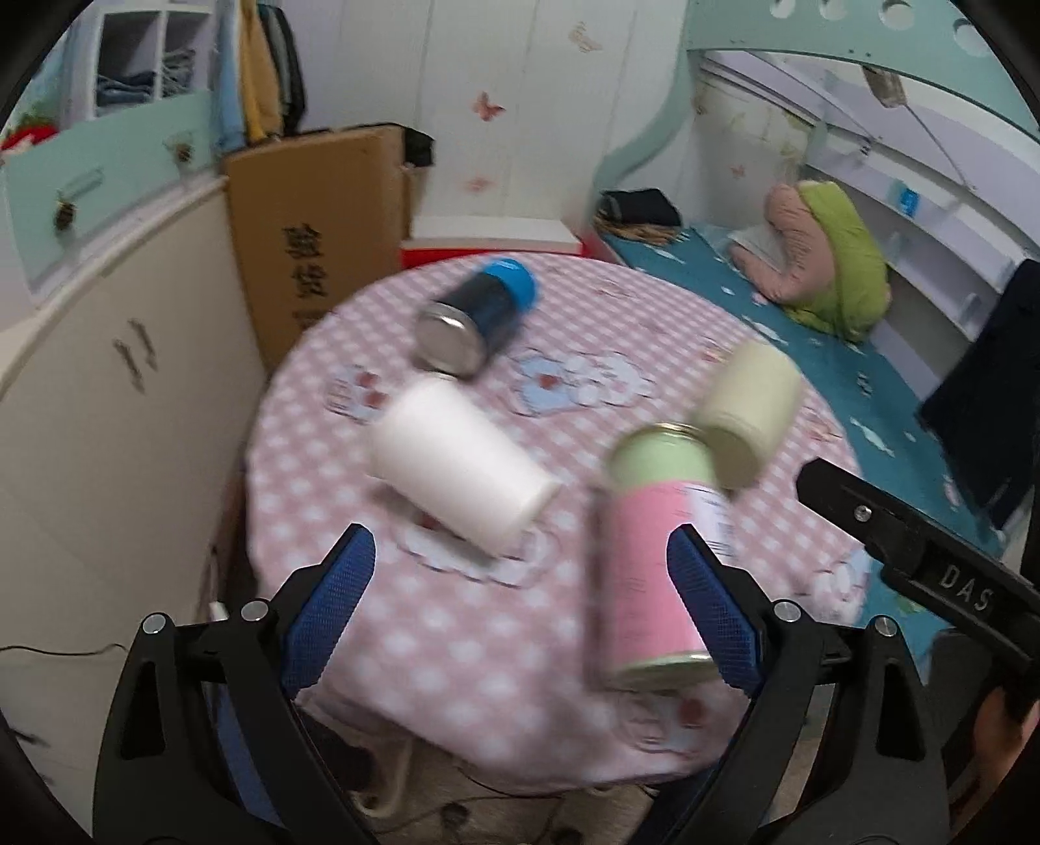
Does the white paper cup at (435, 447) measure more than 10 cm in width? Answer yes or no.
No
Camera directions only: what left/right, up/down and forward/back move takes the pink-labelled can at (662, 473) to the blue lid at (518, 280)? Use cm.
Left 7.2 cm, up 14.5 cm and forward 13.8 cm
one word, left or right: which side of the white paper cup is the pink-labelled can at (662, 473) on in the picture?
Right
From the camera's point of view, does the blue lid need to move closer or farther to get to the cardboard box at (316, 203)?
Farther
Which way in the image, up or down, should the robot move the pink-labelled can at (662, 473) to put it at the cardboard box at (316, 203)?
Up
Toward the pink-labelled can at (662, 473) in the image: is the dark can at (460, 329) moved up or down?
Down
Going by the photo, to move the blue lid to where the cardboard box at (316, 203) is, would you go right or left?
Left
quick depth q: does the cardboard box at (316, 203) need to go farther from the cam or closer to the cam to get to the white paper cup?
Closer
